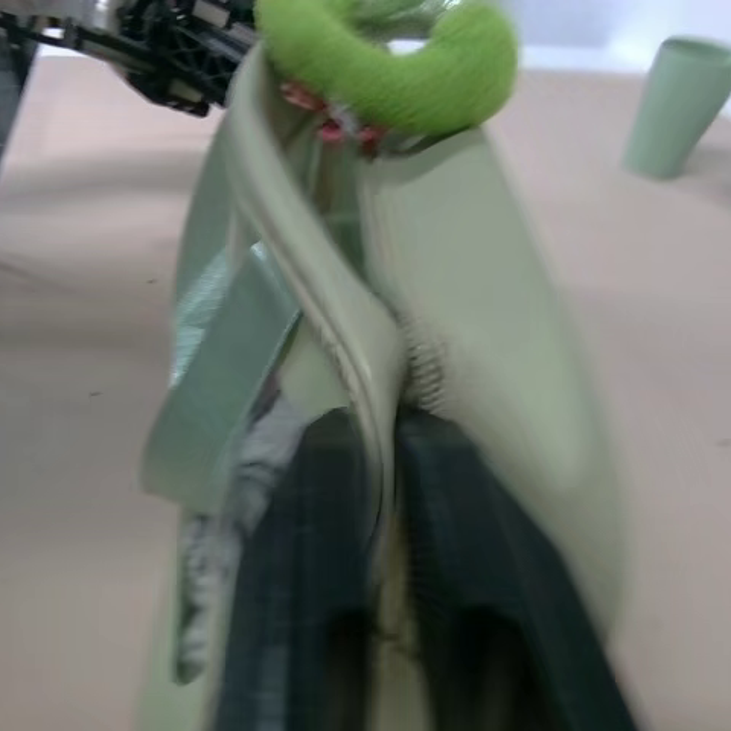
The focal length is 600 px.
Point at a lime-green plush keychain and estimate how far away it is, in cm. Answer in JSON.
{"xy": [446, 87], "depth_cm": 13.3}
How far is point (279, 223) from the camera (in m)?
0.106
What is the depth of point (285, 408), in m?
0.106
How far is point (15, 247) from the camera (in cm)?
36.4
